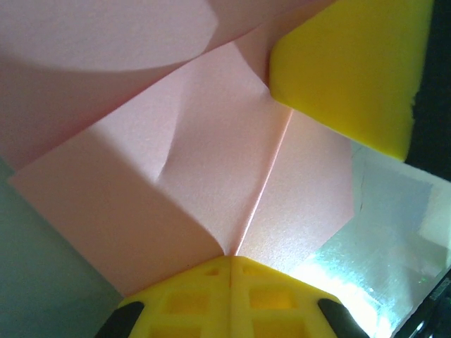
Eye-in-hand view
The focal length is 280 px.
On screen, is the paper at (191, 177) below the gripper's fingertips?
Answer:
No.
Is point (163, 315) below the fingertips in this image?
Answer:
Yes.
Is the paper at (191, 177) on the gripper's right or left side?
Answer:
Left.
